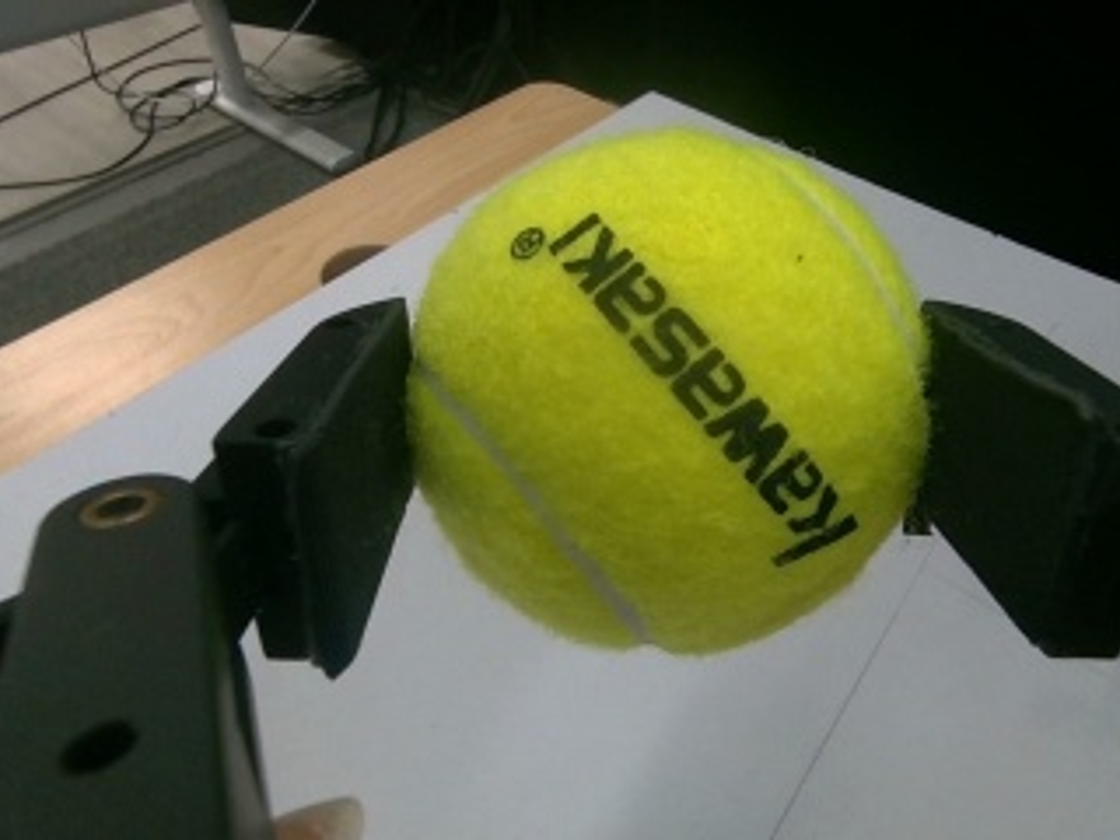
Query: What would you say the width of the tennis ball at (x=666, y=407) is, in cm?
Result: about 7 cm
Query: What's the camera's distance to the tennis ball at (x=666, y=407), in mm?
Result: about 88 mm
